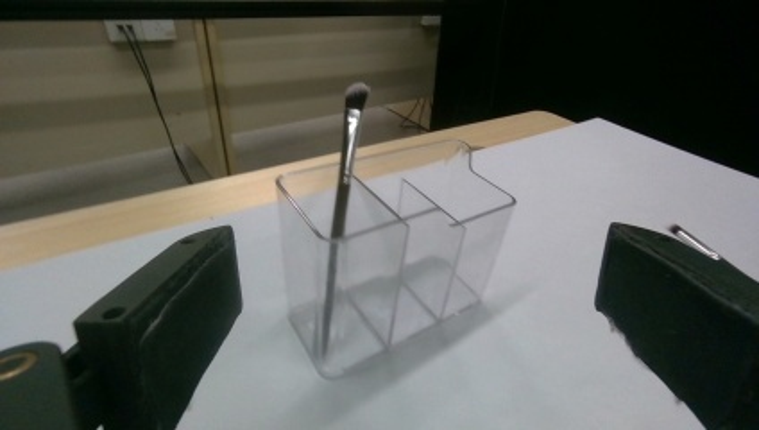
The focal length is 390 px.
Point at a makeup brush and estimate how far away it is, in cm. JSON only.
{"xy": [357, 94], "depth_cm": 20.7}
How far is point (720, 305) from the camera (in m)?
0.062
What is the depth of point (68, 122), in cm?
110.7
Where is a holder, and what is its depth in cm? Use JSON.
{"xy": [414, 251], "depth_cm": 19.4}
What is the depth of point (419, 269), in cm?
20.6
